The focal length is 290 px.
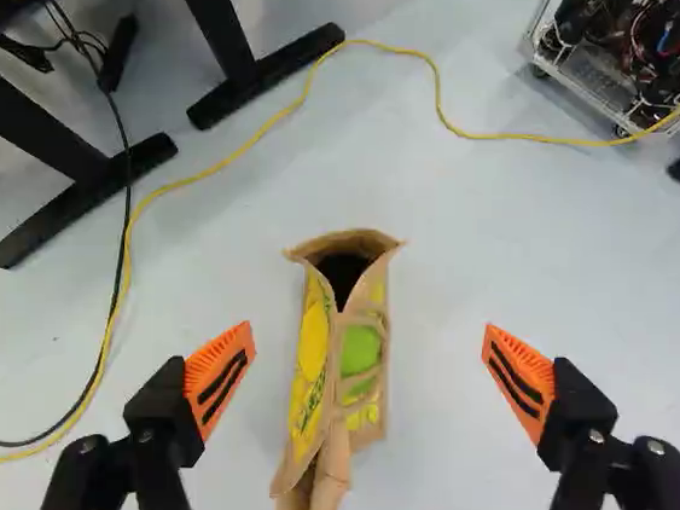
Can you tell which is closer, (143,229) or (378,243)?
(378,243)

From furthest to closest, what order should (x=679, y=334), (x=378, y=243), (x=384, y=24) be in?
(x=384, y=24)
(x=679, y=334)
(x=378, y=243)

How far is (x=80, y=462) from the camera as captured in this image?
0.324 ft

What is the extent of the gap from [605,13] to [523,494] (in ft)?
4.177

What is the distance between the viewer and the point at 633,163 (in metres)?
0.784

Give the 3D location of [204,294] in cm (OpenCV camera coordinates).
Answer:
(-35.7, 10.6, 80.1)

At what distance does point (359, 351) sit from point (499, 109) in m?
0.856

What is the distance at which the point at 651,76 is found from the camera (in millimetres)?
685

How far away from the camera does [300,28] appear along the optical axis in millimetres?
1066

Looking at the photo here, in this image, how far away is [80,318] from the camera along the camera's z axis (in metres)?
0.818

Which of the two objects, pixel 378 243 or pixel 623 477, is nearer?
pixel 623 477

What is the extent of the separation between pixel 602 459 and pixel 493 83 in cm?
111.9

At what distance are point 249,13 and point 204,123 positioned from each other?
510mm

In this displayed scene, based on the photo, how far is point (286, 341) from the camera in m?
0.740

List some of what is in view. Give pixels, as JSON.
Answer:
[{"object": "yellow cable", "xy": [243, 149]}, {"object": "black cable", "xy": [117, 274]}]

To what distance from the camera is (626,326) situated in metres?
0.656

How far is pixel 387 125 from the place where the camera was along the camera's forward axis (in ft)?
2.974

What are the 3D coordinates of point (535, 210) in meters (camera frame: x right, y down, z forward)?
(0.556, -0.126, 0.774)
